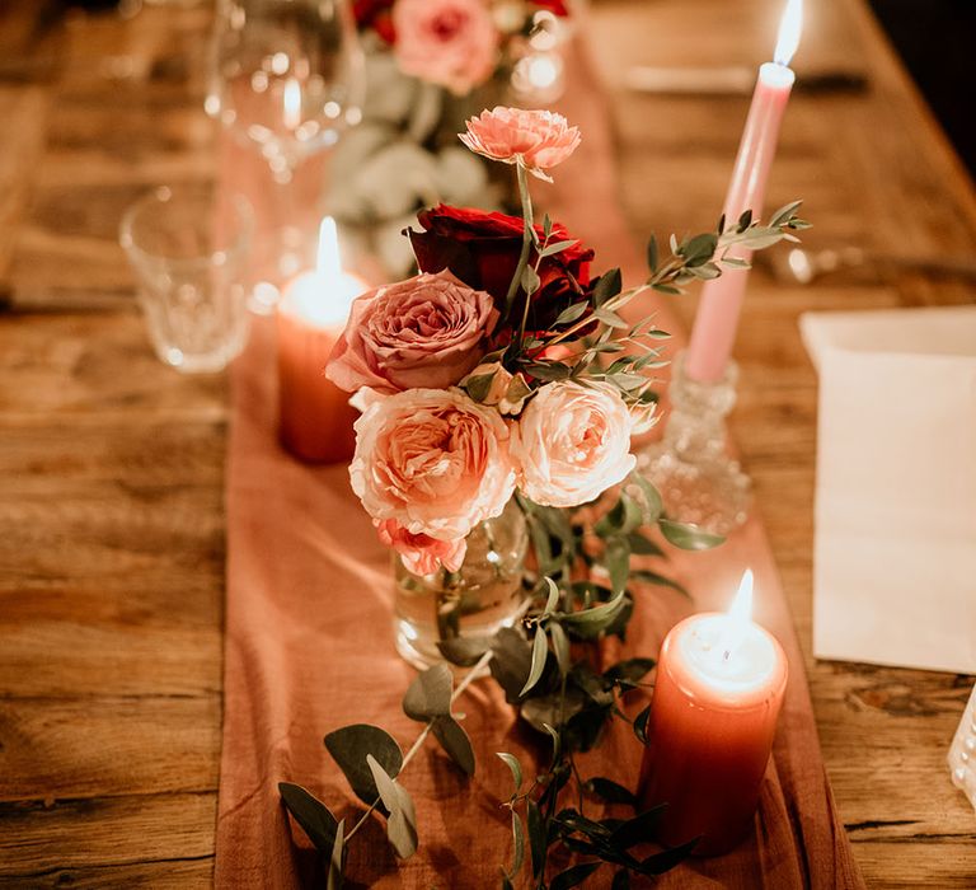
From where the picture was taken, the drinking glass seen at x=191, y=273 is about 0.915 m away.
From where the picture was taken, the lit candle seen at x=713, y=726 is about 0.668 m away.
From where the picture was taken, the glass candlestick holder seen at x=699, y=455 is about 0.874 m away.
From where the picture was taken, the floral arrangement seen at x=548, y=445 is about 0.638 m away.
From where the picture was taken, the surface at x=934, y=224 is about 1.087 m away.
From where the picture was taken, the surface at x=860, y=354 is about 0.943 m away.
